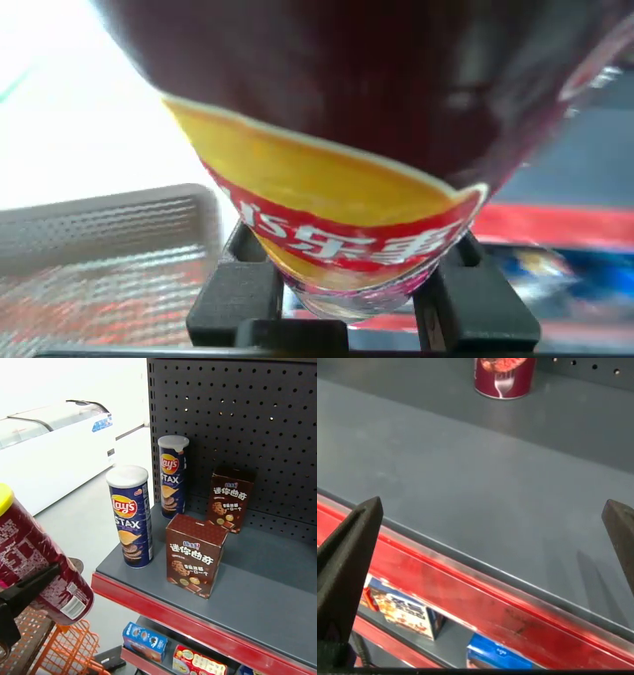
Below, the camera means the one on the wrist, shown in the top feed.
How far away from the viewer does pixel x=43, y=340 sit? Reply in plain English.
Pixel x=43, y=340 lies at roughly 12.7 inches from the camera.

